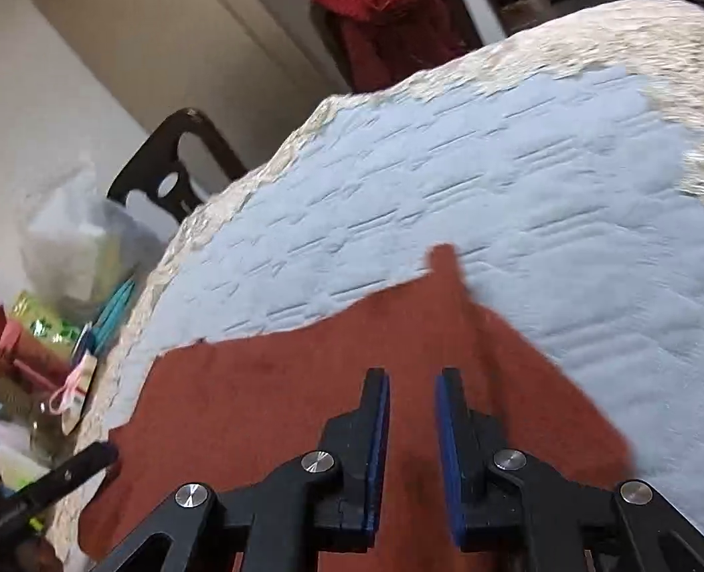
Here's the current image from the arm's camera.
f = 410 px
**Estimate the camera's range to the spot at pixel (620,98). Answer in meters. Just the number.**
0.190

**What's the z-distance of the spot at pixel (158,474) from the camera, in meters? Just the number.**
0.236

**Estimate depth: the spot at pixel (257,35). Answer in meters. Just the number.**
0.902

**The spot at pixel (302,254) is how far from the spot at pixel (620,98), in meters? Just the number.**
0.248

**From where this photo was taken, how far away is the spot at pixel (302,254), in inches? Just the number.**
12.3

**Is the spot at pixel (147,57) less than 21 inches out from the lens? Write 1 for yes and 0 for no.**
0

